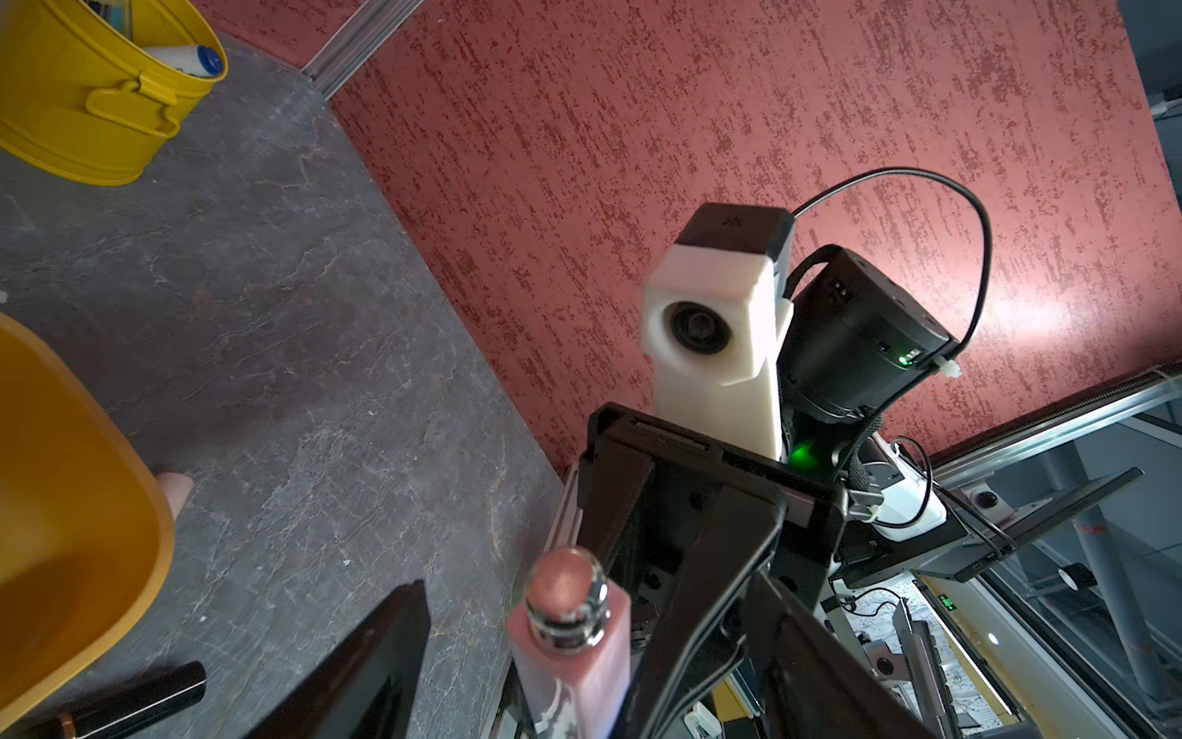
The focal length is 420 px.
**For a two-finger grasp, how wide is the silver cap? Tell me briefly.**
To grasp the silver cap, the gripper must open about 0.016 m.

